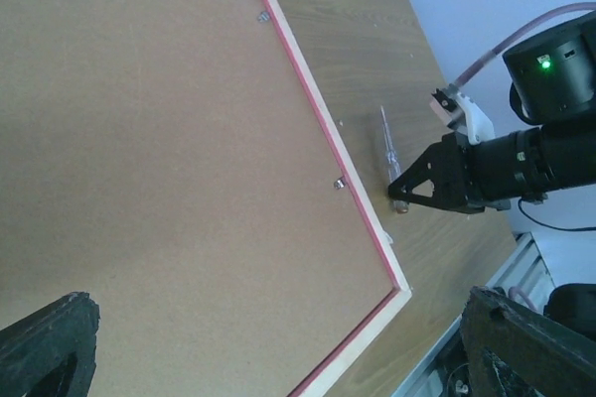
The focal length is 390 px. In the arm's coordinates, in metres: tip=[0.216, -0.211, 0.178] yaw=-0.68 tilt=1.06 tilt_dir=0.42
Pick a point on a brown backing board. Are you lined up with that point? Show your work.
Brown backing board: at (149, 166)
Going straight down, the gripper lands at: (88, 341)
Error right in the image ≈ 0.018 m
Error up in the image ≈ 0.113 m
Image right, in the arm's axes = (cos(yaw), sin(yaw)) = (cos(-0.68), sin(-0.68)) = (0.778, -0.629)
Image up, in the arm's axes = (-sin(yaw), cos(yaw)) = (0.629, 0.778)
Move = error right * image right + error up * image up = 0.018 * (0.778, -0.629) + 0.113 * (0.629, 0.778) = (0.085, 0.077) m
Target = tip + move = (0.216, -0.211) + (0.085, 0.077) = (0.301, -0.134) m
Length of the move = sqrt(0.085^2 + 0.077^2) = 0.115 m
Lined up (within 0.02 m)? 0.115 >= 0.02, so no
